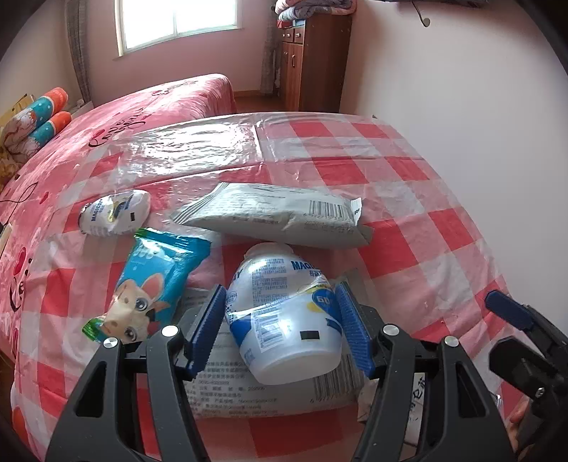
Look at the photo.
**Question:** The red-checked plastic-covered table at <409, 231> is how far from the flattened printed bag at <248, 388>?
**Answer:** 19.9 centimetres

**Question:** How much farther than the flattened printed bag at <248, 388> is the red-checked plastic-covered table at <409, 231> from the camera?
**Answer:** 10.1 centimetres

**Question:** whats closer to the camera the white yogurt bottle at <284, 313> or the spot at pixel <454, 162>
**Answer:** the white yogurt bottle at <284, 313>

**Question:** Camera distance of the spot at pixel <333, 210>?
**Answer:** 15.7 centimetres

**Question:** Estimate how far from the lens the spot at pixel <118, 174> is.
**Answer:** 23.7 centimetres

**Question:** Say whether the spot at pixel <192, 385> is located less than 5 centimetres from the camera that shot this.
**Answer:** nope

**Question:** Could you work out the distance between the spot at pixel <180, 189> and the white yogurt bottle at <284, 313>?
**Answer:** 18.9 centimetres

